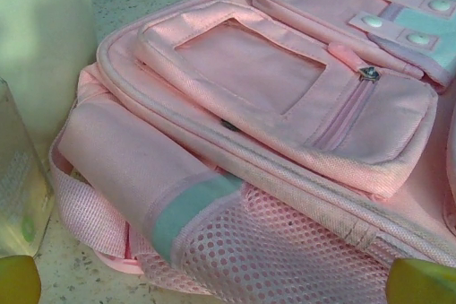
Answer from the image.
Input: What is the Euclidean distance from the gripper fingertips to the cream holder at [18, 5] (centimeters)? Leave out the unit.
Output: 13.4
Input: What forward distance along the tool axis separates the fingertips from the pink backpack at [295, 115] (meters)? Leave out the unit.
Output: 0.099
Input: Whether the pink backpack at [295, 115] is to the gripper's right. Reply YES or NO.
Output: YES
